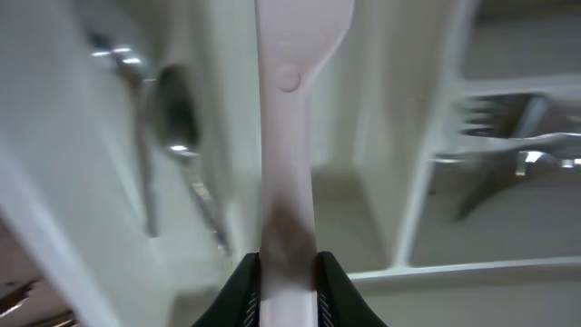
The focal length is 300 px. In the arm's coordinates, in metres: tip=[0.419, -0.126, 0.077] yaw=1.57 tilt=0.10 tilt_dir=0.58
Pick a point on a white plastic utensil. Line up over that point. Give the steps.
White plastic utensil: pixel (287, 303)
Where the gripper would land: (288, 268)
Error right in the picture ≈ 0.000 m
Error up in the picture ≈ -0.002 m
Picture right, in the arm's axes = (cos(yaw), sin(yaw)) = (cos(1.57), sin(1.57)) = (0.001, 1.000)
Picture up, in the arm's axes = (-sin(yaw), cos(yaw)) = (-1.000, 0.001)
Move = error right * picture right + error up * picture up = 0.000 * (0.001, 1.000) + (-0.002) * (-1.000, 0.001) = (0.002, 0.000) m
Goal = tip + move = (0.419, -0.126) + (0.002, 0.000) = (0.421, -0.126) m
Length of the move = sqrt(0.002^2 + 0.000^2) = 0.002 m
Lined up before moving (within 0.02 m)? 0.002 < 0.02, so yes
